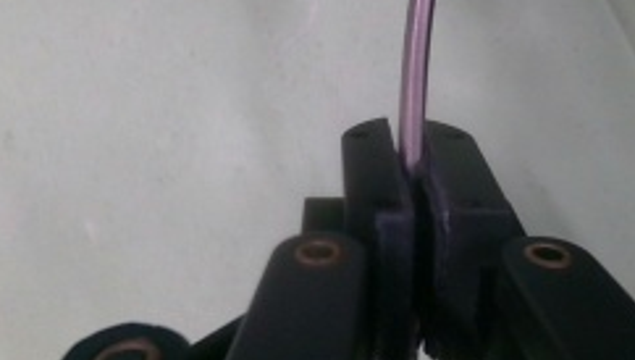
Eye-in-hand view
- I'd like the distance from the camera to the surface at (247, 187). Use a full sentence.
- From the lens, the surface at (247, 187) is about 158 millimetres away.
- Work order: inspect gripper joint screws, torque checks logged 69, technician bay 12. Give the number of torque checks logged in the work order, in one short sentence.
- The work order logs 69 torque checks.
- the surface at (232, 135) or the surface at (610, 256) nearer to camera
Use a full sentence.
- The surface at (232, 135) and the surface at (610, 256) differ in depth, and the closer of them is the surface at (610, 256).
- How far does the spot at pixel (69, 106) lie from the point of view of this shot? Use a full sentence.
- In this image, the depth of the spot at pixel (69, 106) is roughly 174 millimetres.
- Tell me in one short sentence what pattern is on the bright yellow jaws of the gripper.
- The gripper's jaws are black rather than bright yellow, and no pattern is visible on them.
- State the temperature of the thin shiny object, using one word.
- Unknown
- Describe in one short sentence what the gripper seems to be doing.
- It seems to be holding a thin, shiny, rod-like object between its jaws.
